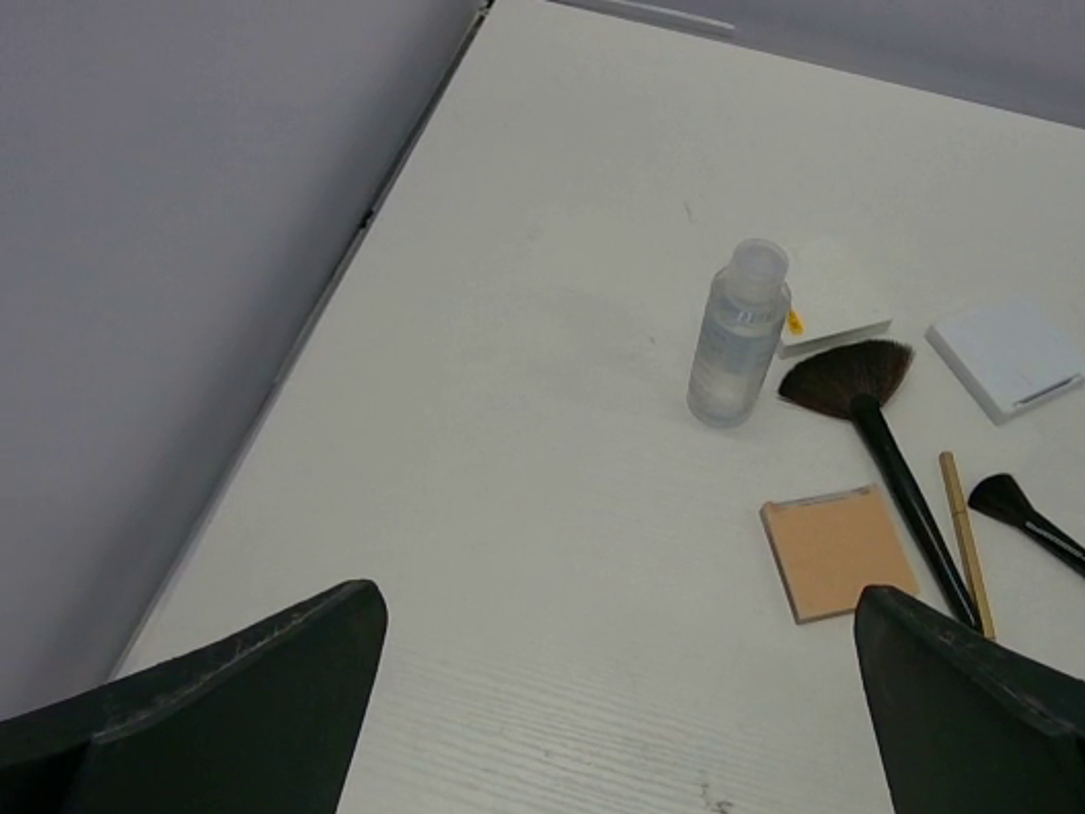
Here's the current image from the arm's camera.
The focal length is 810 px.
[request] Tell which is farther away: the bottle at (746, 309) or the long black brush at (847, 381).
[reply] The long black brush.
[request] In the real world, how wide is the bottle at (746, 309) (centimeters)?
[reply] ~3.7 cm.
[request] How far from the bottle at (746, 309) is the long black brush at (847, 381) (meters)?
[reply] ~0.118 m.
